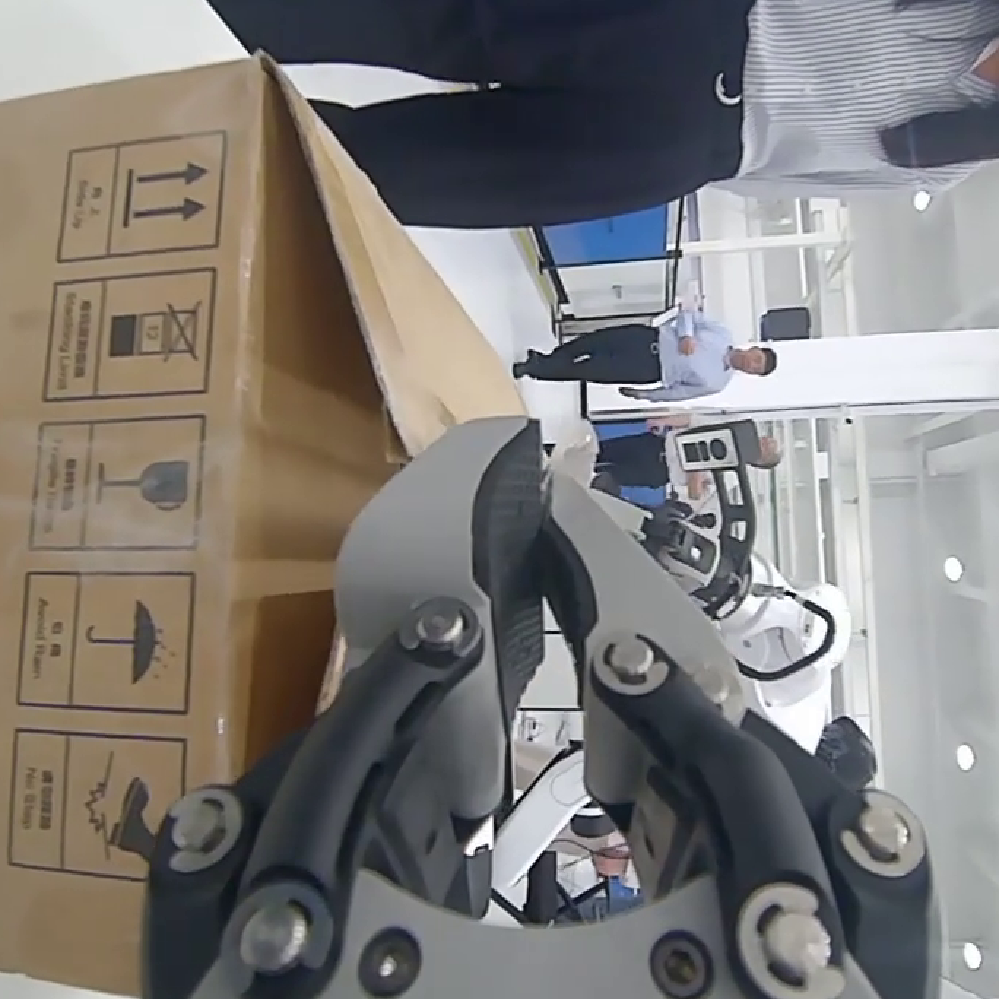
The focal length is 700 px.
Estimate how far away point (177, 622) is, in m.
0.157
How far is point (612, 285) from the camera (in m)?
5.441
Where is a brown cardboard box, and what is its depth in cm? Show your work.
Pixel: (24, 504)
Endpoints: (39, 979), (209, 66)
Size in the image = sqrt((209 - 39)^2 + (979 - 66)^2) = 929 px
Real size: about 22.9 cm
Distance = focal length * real size / size in the image = 700 * 22.9 / 929 = 17.3 cm
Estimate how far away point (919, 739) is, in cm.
560.5
